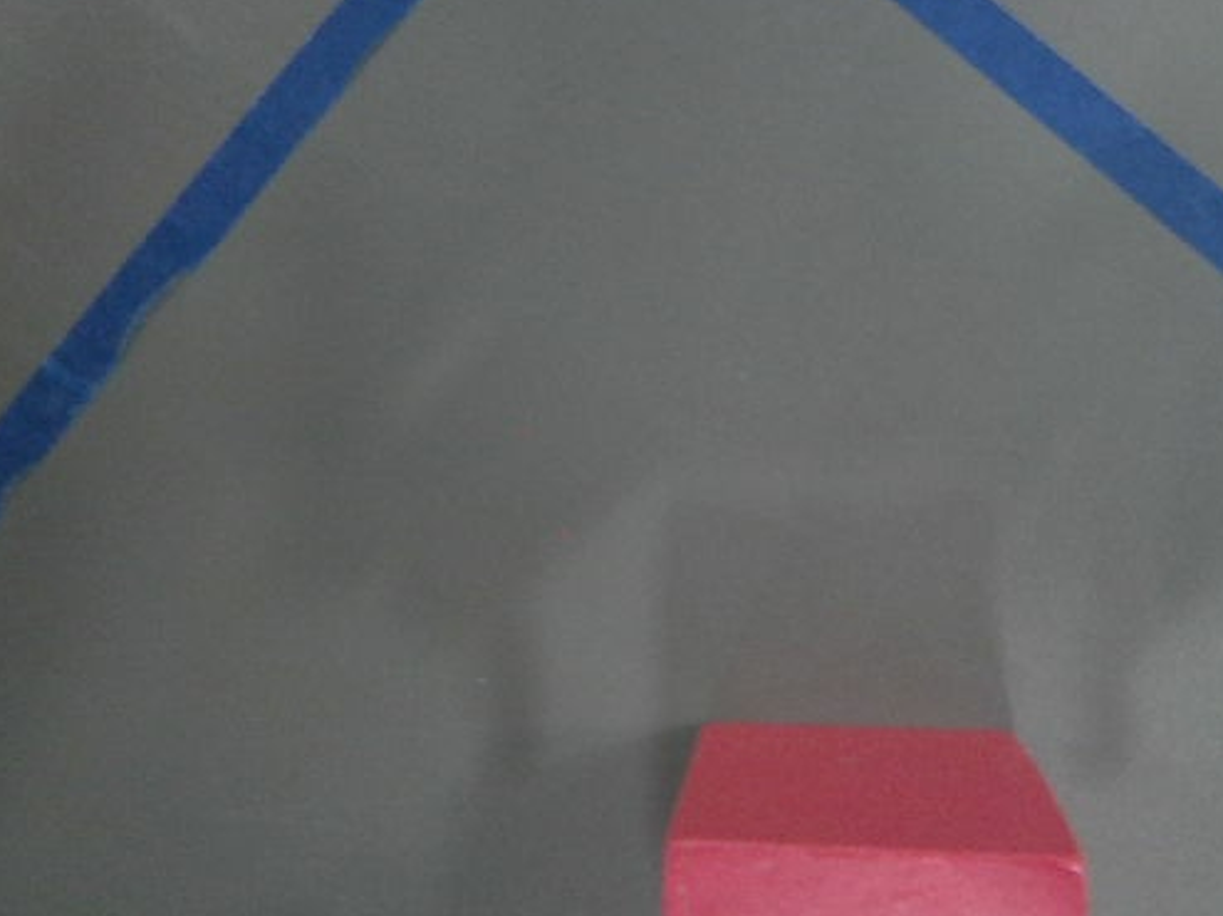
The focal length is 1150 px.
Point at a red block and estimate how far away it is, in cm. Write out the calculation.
Pixel: (865, 860)
Endpoints: (667, 859), (1080, 859)
Apparent size = 1080 - 667 = 413 px
Physical size: about 5.0 cm
Distance from the camera = focal length * physical size / apparent size = 1150 * 5.0 / 413 = 13.9 cm
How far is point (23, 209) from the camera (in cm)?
18.4
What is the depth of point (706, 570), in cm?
18.3
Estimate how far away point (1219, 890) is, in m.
0.183
